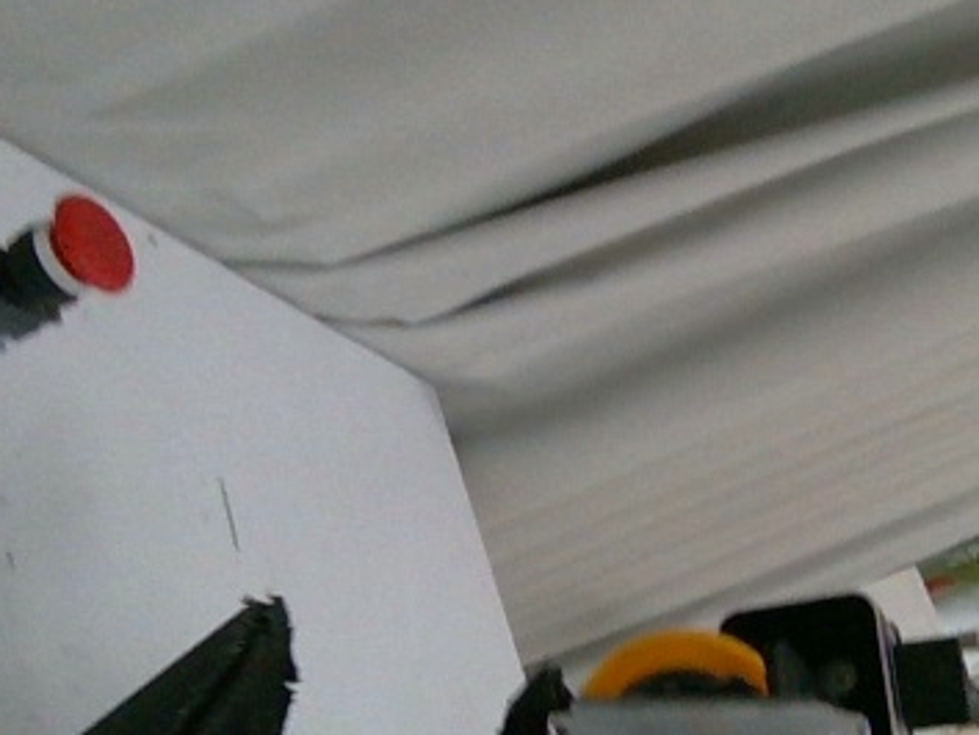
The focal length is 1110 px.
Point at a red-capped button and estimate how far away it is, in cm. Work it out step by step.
Position in the image: (92, 247)
Edge pixels: (57, 210), (129, 282)
Size in pixels = √((129 - 57)² + (282 - 210)²) = 102 px
Real size ≈ 3.4 cm
Distance = focal length · real size / size in pixels = 1110 · 3.4 / 102 = 37.0 cm
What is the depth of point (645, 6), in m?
0.507
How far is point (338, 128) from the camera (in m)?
0.530
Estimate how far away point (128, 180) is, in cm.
53.6
